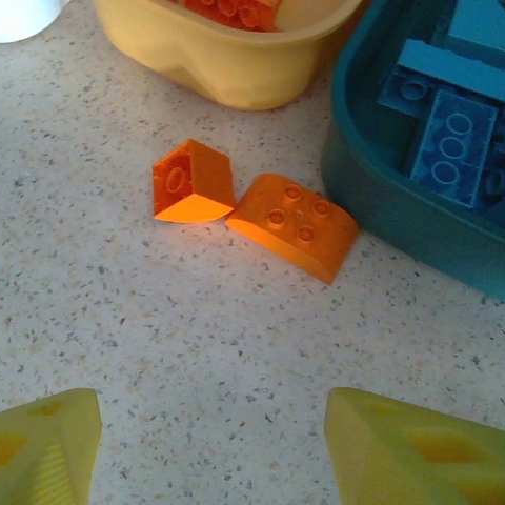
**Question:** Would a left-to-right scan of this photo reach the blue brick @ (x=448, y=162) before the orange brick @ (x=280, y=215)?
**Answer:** No.

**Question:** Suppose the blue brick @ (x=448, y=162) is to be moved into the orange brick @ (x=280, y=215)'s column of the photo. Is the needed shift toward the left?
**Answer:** Yes.

